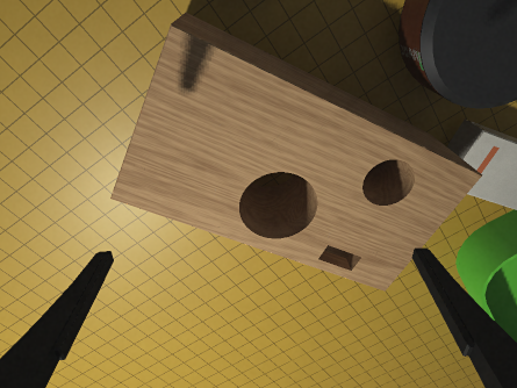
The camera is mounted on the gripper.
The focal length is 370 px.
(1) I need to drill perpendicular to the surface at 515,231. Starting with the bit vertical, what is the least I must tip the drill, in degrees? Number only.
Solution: 90
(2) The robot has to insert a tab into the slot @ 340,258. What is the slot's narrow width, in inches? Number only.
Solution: 0.4
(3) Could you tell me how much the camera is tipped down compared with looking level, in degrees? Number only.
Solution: 59
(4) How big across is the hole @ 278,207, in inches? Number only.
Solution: 1.6
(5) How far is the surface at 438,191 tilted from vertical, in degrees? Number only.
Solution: 90
